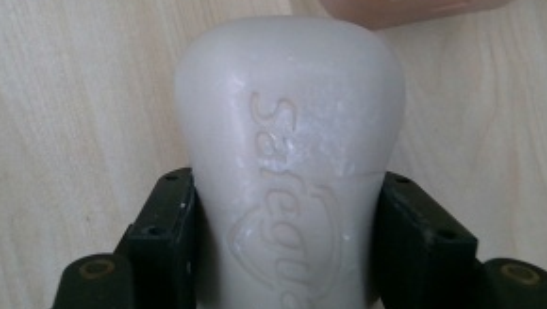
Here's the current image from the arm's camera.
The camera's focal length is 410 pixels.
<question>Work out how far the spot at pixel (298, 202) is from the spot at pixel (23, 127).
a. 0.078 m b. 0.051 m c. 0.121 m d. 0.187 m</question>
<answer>c</answer>
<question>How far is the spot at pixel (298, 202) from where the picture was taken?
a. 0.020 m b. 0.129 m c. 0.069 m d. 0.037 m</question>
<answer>c</answer>
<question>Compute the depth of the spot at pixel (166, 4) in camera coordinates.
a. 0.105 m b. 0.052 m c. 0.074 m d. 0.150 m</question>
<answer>d</answer>
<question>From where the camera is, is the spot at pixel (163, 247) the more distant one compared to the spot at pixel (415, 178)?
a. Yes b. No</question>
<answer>b</answer>
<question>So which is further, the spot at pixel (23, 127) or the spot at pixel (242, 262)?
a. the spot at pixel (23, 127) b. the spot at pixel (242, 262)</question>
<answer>a</answer>
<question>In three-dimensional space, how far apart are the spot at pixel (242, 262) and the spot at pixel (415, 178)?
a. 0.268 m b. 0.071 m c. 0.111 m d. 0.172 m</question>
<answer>c</answer>
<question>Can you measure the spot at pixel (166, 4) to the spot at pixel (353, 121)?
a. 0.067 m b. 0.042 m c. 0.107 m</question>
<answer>c</answer>
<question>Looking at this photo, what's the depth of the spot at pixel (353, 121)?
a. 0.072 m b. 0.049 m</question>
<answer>a</answer>
